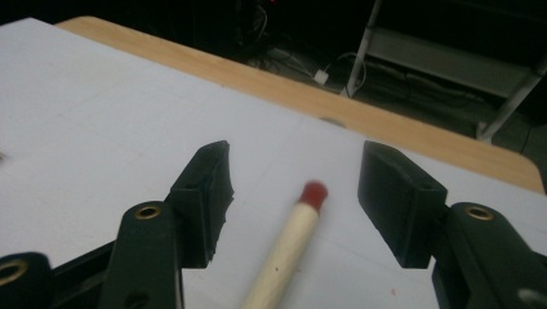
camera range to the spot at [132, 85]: 37 cm
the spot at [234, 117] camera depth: 34 cm
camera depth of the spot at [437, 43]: 135 cm
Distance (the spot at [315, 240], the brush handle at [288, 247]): 4 cm
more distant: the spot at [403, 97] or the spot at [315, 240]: The spot at [403, 97]
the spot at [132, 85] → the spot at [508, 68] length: 157 cm
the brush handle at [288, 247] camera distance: 20 cm
